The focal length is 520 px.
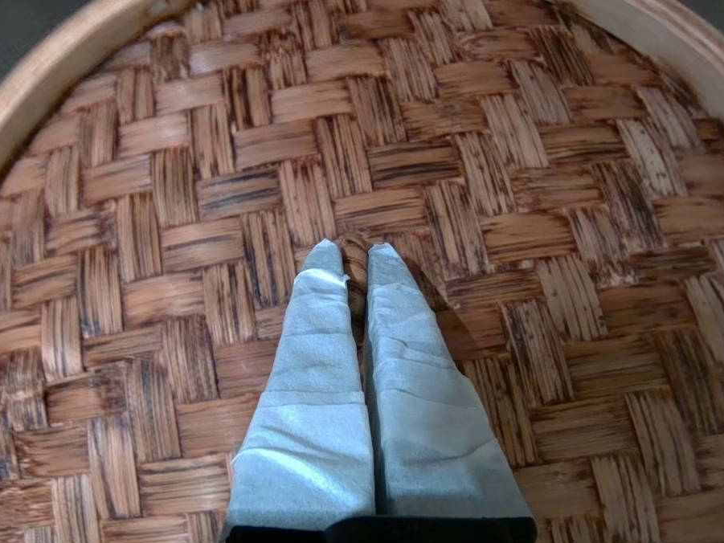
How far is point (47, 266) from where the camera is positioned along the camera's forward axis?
0.160m

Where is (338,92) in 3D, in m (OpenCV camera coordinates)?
(-0.008, -0.060, 0.175)

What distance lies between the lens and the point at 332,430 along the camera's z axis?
8.8 centimetres

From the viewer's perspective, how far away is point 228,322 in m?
0.150

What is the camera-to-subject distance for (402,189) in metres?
0.162

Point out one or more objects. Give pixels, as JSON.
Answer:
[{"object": "small loop handle", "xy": [353, 270]}]

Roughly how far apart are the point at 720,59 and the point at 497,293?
0.312ft

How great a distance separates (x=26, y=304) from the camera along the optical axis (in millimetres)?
157

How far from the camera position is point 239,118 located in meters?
0.174

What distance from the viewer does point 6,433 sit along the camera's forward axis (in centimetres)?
14.6

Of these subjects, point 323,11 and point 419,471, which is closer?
point 419,471

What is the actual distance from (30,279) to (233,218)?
2.76 inches

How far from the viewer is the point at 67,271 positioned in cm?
15.9

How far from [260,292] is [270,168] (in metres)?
0.042

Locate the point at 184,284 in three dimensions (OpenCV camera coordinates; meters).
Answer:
(-0.054, 0.004, 0.154)

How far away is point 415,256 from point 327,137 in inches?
1.95

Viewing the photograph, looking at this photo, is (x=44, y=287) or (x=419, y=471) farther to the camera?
(x=44, y=287)
